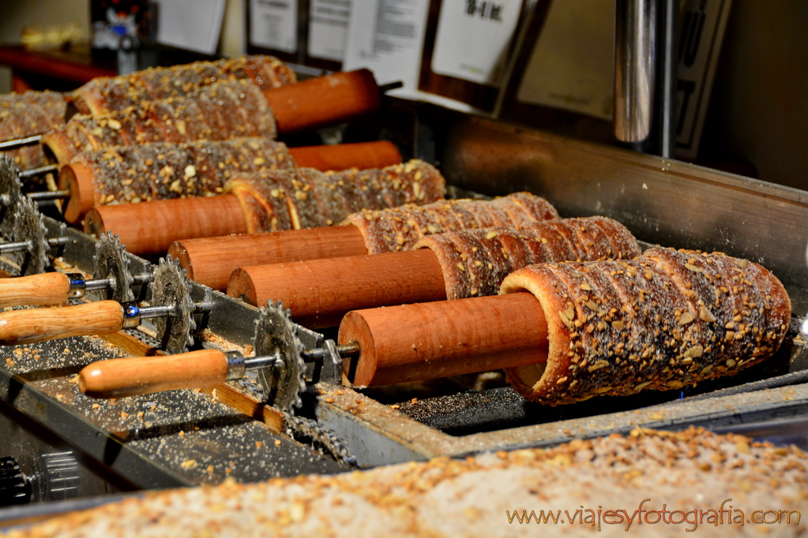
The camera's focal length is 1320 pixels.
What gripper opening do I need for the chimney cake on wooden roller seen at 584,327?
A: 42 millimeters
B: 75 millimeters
B
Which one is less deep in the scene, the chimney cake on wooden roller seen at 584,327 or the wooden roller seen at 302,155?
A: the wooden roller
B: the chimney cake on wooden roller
B
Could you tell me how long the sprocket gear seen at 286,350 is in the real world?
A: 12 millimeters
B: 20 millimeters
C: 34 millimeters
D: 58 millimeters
D
